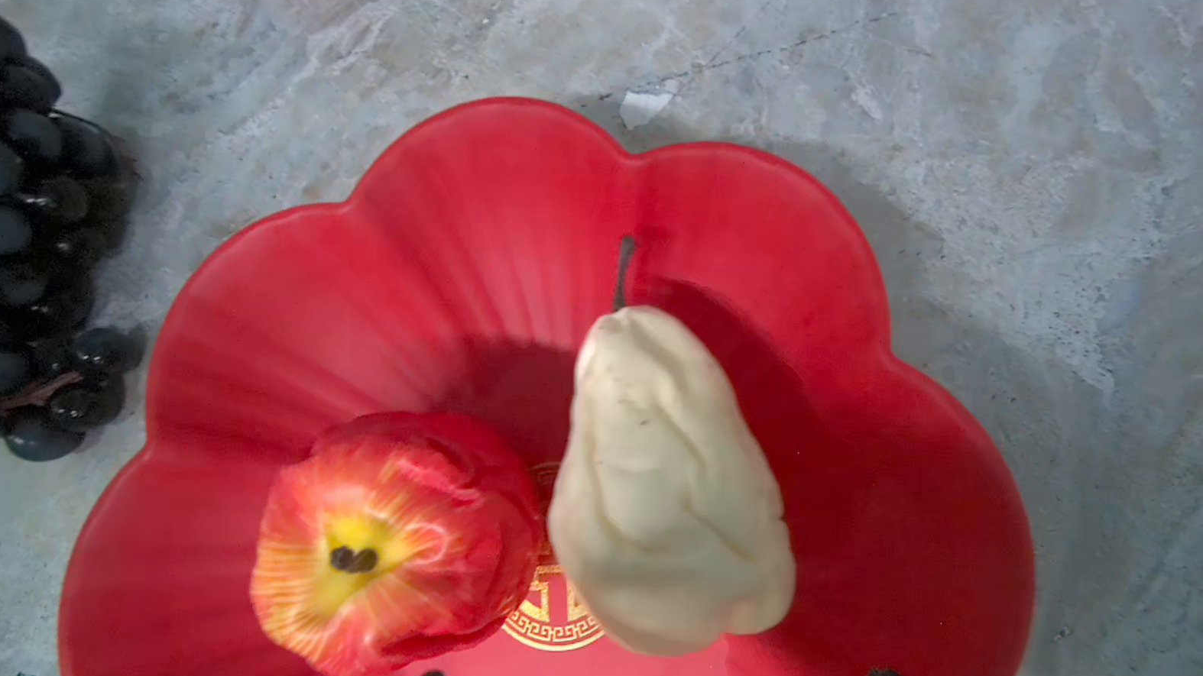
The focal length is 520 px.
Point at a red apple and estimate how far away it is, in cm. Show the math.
Location: (384, 545)
Opposite edges: (353, 423), (429, 656)
Span in the image = sqrt((429 - 353)**2 + (656 - 423)**2) = 245 px
Real span ~ 5.7 cm
Distance = focal length * real span / span in the image = 520 * 5.7 / 245 = 12.1 cm
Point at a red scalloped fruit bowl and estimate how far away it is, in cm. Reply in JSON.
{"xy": [233, 337], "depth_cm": 16.1}
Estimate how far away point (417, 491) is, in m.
0.12
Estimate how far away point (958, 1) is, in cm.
20.5
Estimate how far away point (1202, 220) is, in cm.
17.8
